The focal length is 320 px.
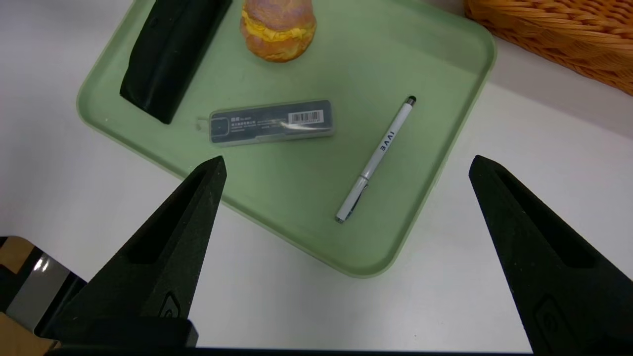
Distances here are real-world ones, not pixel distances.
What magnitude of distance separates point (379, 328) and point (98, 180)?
0.329 metres

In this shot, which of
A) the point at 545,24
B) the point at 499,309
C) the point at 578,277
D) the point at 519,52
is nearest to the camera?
the point at 578,277

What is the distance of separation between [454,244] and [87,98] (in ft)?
1.381

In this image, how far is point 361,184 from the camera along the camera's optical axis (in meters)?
0.301

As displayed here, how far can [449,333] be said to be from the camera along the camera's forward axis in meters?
0.278

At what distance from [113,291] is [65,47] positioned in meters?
0.450

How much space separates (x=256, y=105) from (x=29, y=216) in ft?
0.928

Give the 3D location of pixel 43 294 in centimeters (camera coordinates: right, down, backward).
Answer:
(-36.7, 15.3, -42.4)

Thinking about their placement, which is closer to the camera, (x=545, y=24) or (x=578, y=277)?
(x=578, y=277)

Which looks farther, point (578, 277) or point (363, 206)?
point (363, 206)

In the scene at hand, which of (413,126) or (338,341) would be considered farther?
(413,126)

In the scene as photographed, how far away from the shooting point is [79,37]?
381 millimetres

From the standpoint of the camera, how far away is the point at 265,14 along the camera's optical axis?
0.288 m

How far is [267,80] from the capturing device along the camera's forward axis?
33.7 centimetres

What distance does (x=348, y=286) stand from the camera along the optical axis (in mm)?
296

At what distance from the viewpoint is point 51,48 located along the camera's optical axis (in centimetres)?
38.4

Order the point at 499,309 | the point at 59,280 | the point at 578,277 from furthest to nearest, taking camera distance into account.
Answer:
1. the point at 59,280
2. the point at 499,309
3. the point at 578,277

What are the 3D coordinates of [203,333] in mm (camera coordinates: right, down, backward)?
(-110, 148, -306)

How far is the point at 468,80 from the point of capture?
1.015ft

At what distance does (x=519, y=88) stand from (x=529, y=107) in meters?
0.021

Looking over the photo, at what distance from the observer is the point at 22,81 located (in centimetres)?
38.2

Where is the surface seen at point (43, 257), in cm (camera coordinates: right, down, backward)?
(-36.9, 10.5, -42.7)

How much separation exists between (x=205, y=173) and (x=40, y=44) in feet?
1.451
